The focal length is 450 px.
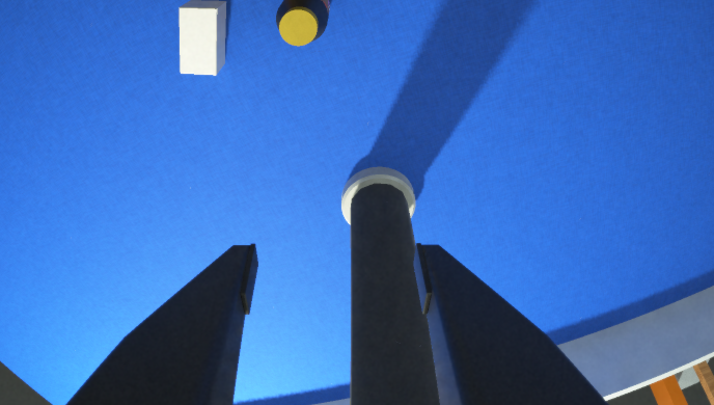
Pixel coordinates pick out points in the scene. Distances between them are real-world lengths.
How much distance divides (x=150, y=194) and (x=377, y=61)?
332mm

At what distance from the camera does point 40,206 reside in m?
0.553

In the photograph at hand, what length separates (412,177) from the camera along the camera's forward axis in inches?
21.42

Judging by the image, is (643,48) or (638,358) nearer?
(643,48)

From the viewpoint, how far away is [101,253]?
1.994 feet

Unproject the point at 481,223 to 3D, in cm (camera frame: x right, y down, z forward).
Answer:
(16.5, 2.8, 58.9)

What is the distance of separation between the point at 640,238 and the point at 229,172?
0.612 meters

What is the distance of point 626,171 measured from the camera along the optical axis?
0.544 meters

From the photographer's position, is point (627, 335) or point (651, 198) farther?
point (627, 335)

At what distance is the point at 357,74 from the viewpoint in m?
0.467

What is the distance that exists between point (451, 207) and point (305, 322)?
301 millimetres

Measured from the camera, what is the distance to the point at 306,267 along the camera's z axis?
627 mm

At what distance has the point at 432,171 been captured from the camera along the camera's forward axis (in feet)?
1.773

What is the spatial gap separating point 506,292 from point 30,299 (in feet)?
2.749

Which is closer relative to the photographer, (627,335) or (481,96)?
(481,96)

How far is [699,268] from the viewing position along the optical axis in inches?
26.18

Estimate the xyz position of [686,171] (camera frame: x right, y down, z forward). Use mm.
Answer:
(484, -48, 544)
